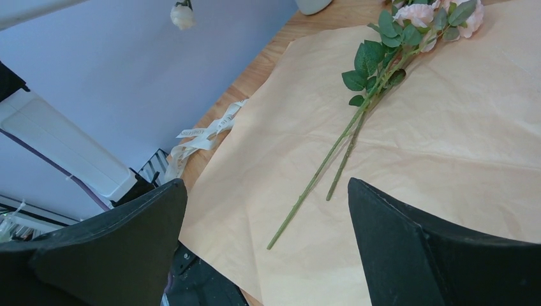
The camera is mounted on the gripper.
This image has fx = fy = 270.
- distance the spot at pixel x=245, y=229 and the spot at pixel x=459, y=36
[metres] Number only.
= 0.449
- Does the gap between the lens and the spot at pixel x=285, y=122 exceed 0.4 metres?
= yes
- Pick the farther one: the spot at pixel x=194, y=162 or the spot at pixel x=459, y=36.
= spot at pixel x=194, y=162
